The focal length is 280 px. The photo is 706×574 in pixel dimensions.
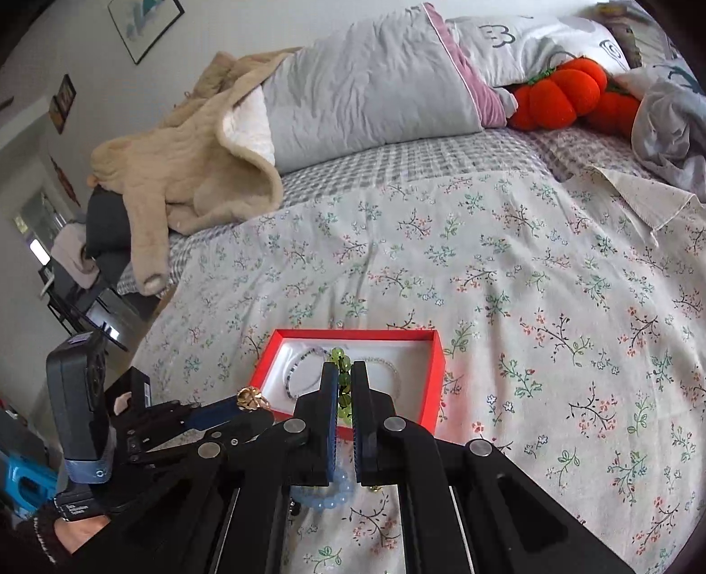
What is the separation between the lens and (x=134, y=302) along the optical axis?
3.801 ft

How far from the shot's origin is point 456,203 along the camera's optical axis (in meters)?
0.40

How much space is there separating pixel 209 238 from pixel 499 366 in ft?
2.34

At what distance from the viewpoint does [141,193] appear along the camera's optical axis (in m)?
0.81

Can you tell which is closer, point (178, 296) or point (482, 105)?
point (482, 105)

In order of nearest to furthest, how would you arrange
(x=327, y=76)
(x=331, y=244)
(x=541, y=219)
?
(x=541, y=219)
(x=331, y=244)
(x=327, y=76)

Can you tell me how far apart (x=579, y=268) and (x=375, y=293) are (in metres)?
0.27

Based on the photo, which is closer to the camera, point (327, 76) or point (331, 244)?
point (331, 244)

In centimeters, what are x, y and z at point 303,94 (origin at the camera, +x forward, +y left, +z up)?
(65.3, 13.8, 55.7)

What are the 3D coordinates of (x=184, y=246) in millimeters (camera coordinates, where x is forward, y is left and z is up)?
(767, 536, 135)

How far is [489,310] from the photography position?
271 mm

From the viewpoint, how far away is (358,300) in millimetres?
351

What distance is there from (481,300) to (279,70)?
0.88 metres

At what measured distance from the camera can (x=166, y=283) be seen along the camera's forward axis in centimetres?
79.1

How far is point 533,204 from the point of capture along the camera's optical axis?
1.109ft

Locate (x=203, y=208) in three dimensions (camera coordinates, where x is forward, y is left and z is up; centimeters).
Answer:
(84.9, 52.0, 28.2)

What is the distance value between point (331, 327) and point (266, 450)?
27.8 cm

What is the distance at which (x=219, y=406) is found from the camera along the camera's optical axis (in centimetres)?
20.5

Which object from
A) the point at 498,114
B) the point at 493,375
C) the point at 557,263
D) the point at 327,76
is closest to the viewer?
the point at 493,375

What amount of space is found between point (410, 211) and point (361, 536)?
430 mm

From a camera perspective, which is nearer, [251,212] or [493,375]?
[493,375]

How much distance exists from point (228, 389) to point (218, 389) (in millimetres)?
22

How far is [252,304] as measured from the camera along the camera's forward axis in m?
0.44
